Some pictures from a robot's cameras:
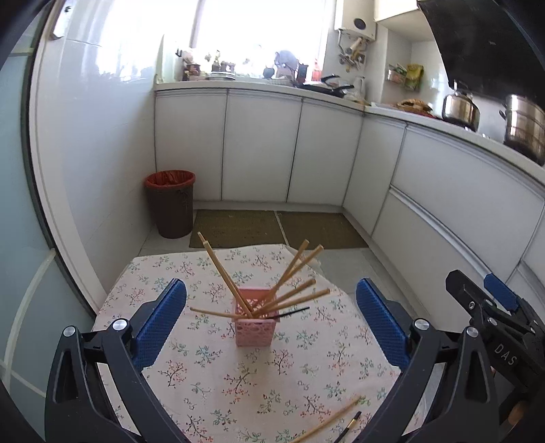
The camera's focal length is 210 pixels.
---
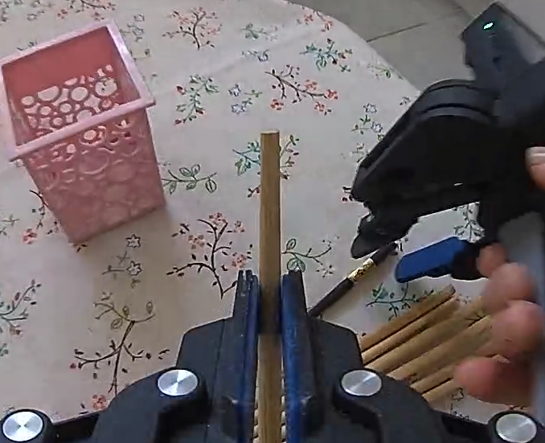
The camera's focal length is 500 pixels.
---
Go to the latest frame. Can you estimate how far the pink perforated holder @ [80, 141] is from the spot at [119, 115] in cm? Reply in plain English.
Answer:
approx 2.3 centimeters
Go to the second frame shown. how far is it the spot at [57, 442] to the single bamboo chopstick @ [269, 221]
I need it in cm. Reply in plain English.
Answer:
Close to 7.8 centimeters.
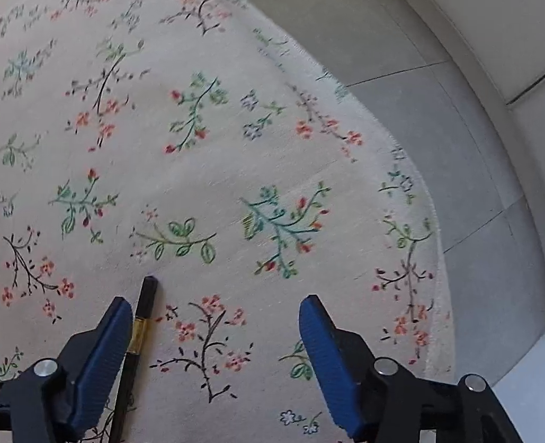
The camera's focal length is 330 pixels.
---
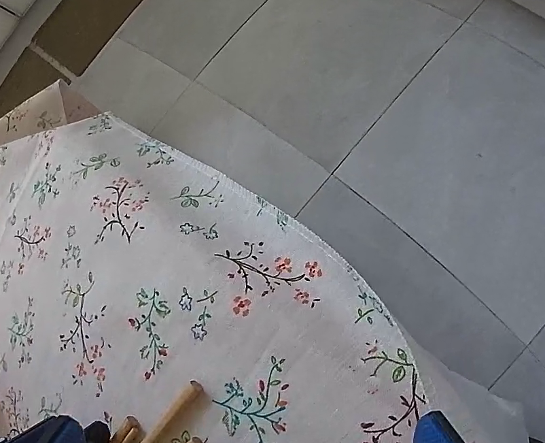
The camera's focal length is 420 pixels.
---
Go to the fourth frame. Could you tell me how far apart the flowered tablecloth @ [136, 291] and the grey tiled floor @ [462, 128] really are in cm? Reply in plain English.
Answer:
I get 40.4 centimeters.
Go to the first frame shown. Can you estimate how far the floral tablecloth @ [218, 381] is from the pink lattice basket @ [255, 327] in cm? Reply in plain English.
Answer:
About 12.9 centimeters, straight-line.
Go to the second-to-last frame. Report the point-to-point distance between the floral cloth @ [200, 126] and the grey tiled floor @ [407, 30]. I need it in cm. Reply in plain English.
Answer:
That's roughly 58.3 centimeters.
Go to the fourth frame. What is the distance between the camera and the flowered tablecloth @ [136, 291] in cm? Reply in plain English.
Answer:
24.7 centimeters, roughly.
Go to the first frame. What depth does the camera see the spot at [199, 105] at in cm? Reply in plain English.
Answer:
The camera is 92.4 centimeters from the spot at [199, 105].
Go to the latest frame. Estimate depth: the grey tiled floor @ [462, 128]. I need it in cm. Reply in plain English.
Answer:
The depth is 45.4 centimeters.
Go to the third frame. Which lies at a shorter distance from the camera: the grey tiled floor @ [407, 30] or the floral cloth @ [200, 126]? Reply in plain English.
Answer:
Going with the floral cloth.
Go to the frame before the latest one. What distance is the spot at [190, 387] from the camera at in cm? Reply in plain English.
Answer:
About 15.0 centimeters.
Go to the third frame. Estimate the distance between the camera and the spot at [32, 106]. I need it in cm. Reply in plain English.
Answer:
It's about 16.6 centimeters away.
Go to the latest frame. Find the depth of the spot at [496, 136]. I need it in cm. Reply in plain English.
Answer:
The spot at [496, 136] sits about 43.5 centimeters away.
